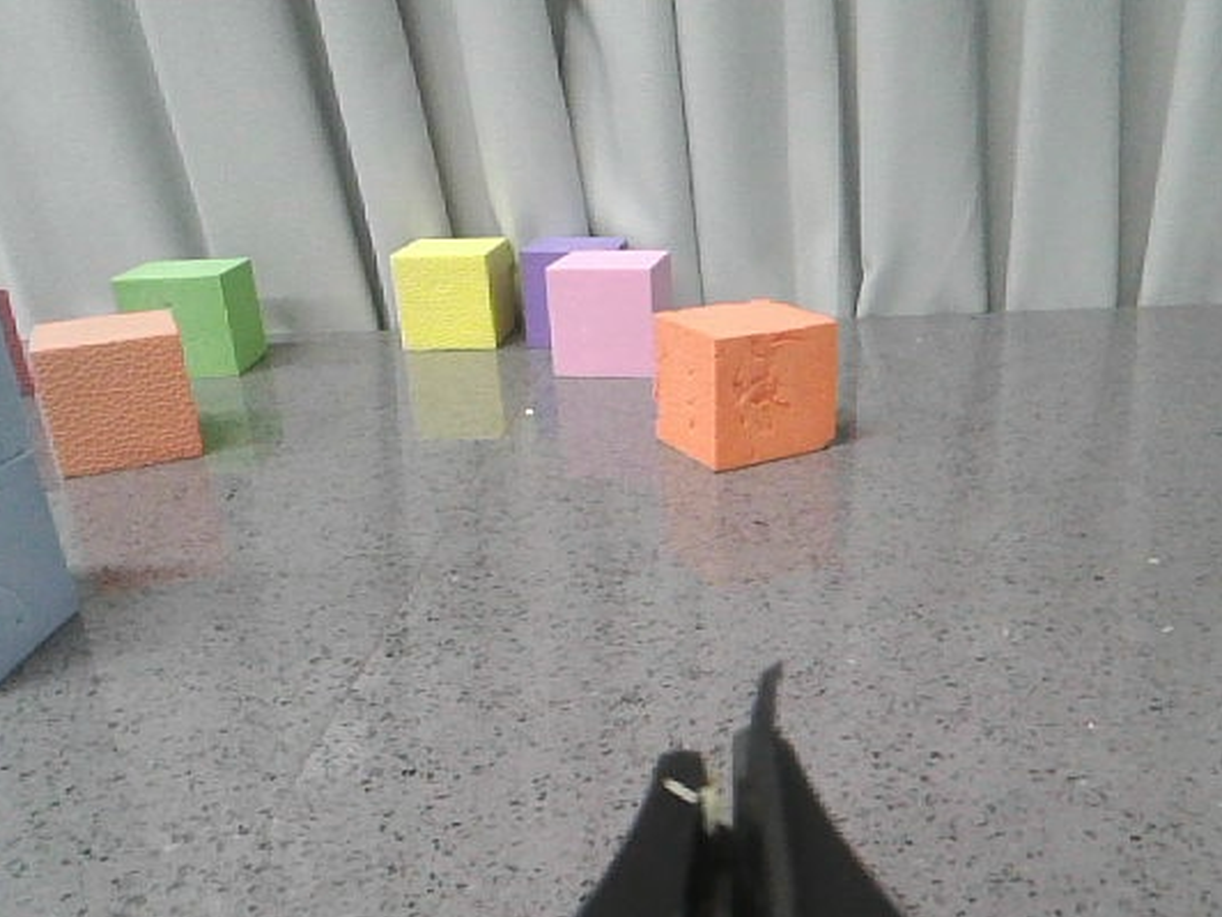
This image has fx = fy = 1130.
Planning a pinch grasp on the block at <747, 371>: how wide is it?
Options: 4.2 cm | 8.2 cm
8.2 cm
